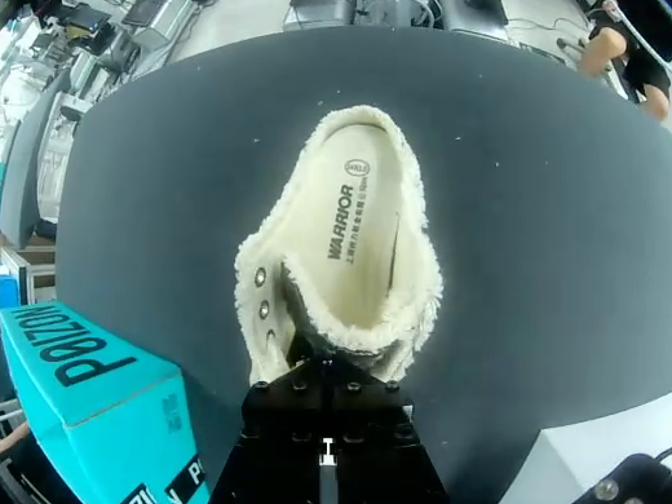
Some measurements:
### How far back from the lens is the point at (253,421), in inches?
The camera is 2.7 inches from the point at (253,421).

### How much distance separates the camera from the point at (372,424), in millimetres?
About 73 millimetres from the camera.

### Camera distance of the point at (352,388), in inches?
Approximately 3.4 inches.

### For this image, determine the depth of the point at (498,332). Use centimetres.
Around 19.1 centimetres.

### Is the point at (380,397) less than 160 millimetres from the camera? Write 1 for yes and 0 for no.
1

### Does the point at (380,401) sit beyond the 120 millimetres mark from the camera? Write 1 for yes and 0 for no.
0

